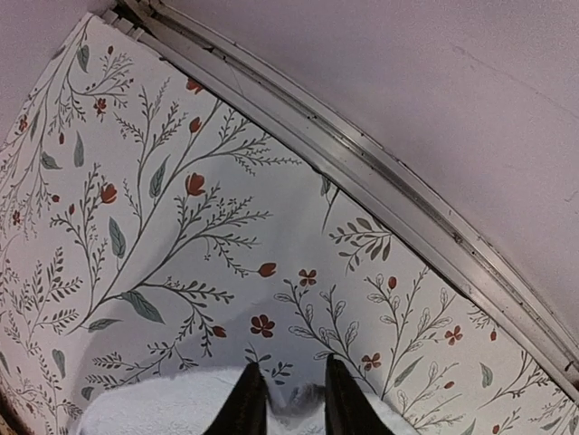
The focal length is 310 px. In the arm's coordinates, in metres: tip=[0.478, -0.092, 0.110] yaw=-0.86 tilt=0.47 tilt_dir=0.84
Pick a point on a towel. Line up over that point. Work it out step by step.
Towel: at (179, 405)
Where the gripper would land: (304, 300)
Error right in the picture ≈ -0.100 m
Error up in the picture ≈ -0.093 m
Picture right, in the arm's axes = (cos(yaw), sin(yaw)) = (cos(-0.86), sin(-0.86)) = (0.652, -0.758)
Picture up, in the arm's axes = (-sin(yaw), cos(yaw)) = (0.758, 0.652)
Move = error right * picture right + error up * picture up = -0.100 * (0.652, -0.758) + (-0.093) * (0.758, 0.652) = (-0.136, 0.015) m
Target = tip + move = (0.478, -0.092) + (-0.136, 0.015) = (0.342, -0.077) m
Length of the move = sqrt((-0.136)^2 + 0.015^2) = 0.137 m
Lined up before the move (within 0.02 m)? 0.137 >= 0.02, so no
